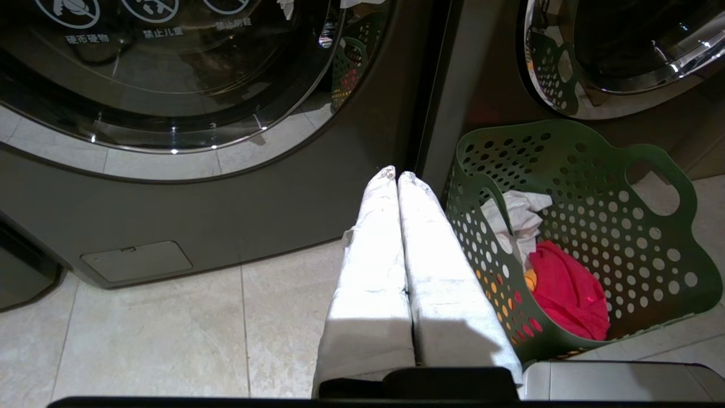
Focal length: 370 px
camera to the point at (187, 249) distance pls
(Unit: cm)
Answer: approx. 70.1 cm
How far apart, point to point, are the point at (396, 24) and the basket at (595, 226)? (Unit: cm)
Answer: approx. 49.9 cm
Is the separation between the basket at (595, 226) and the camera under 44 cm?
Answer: no
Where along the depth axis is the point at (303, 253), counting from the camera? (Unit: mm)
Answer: approx. 824 mm
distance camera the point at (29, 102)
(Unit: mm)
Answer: approx. 421 mm
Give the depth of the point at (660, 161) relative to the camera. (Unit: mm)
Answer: approx. 535 mm
